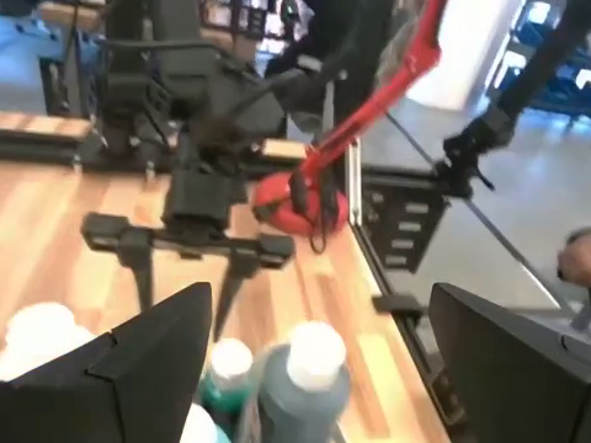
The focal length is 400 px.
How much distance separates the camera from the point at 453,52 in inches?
161.92

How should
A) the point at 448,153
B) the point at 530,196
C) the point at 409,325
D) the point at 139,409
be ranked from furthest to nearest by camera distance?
1. the point at 530,196
2. the point at 448,153
3. the point at 409,325
4. the point at 139,409

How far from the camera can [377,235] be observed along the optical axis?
795 millimetres

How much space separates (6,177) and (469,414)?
0.67 metres

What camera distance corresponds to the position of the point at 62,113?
229.0cm

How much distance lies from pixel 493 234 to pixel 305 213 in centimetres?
229.0

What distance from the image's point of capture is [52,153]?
61.7 cm

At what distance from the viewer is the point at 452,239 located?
93.60 inches

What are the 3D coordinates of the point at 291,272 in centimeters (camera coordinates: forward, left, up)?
(51.1, 0.5, -6.6)

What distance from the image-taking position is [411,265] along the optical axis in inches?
33.27

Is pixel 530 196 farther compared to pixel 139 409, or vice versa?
pixel 530 196

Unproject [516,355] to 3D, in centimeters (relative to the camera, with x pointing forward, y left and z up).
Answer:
(7.4, -4.1, -2.5)

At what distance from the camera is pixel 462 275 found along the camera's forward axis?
209.0 cm

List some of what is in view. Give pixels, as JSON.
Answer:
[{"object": "bottles", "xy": [303, 371]}]

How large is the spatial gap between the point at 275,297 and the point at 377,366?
0.448 ft

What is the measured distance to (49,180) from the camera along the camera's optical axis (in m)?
0.58

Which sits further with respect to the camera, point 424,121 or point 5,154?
point 424,121

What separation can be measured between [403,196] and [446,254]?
1621 millimetres
